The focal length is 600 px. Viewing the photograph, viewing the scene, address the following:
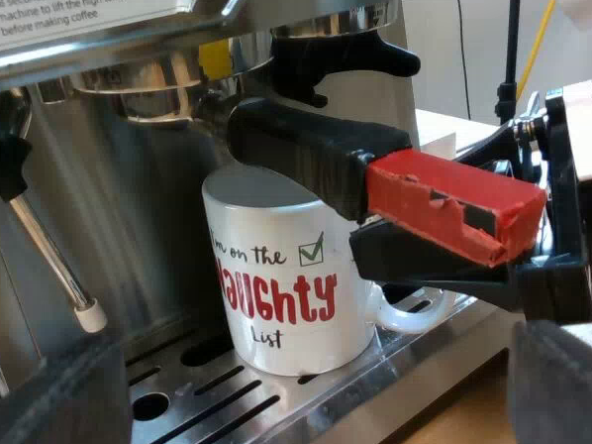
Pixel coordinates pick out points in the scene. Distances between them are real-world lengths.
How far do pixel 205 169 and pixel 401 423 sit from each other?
6.99 inches

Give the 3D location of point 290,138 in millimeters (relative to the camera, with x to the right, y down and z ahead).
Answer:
(-2, -28, 201)

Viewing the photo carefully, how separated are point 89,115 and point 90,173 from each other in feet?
0.096

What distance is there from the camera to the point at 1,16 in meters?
0.162

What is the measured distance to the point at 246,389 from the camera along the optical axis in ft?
1.001

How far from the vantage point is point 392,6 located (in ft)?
1.054

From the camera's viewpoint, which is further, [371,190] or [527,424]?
[371,190]

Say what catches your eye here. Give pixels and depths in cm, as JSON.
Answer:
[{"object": "red-ended holder handle", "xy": [452, 200], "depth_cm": 15.3}, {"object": "drip tray", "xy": [205, 403], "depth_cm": 29.5}]

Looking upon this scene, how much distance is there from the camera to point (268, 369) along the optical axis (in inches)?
12.15

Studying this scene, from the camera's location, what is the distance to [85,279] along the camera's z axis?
31.9 centimetres

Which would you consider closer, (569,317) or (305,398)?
(569,317)

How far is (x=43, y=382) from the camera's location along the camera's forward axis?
9.6 cm

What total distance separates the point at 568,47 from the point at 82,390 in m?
1.579

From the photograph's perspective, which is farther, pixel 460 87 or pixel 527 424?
pixel 460 87

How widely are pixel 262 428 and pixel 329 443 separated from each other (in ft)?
0.108

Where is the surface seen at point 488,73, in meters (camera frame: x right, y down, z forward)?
(0.490, -0.376, 1.544)

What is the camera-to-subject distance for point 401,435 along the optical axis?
0.326m

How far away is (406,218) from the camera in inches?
6.63
